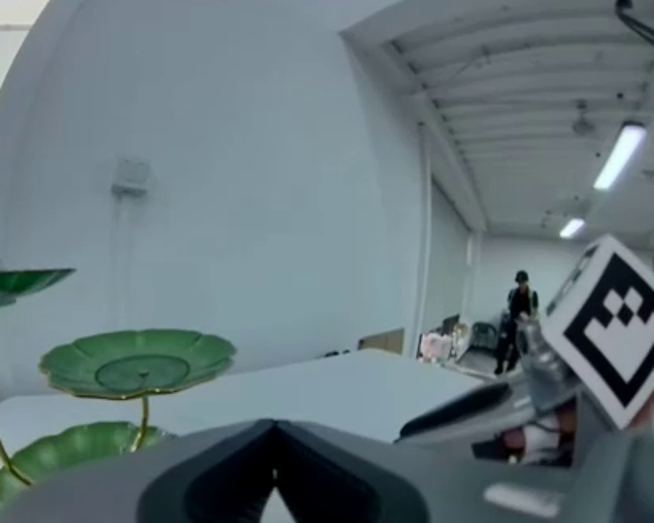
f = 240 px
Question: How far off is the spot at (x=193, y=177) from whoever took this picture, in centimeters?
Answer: 57.5 cm

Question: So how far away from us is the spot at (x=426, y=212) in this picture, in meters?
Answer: 2.000 m

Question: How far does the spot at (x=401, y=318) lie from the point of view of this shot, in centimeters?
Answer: 168.3 cm

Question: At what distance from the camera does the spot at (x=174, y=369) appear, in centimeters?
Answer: 20.4 cm

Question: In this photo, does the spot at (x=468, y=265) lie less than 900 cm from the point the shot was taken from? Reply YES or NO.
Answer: YES

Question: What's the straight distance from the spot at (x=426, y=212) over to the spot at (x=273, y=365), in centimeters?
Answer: 175.8 cm

